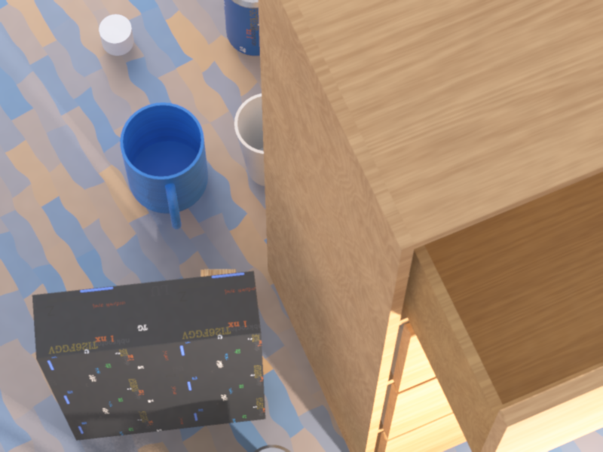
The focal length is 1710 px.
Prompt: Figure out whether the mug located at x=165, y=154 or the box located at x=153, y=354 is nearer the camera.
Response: box

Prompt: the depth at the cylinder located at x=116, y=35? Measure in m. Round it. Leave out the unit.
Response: 1.9

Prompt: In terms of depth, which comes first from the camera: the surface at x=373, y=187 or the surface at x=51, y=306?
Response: surface at x=373, y=187

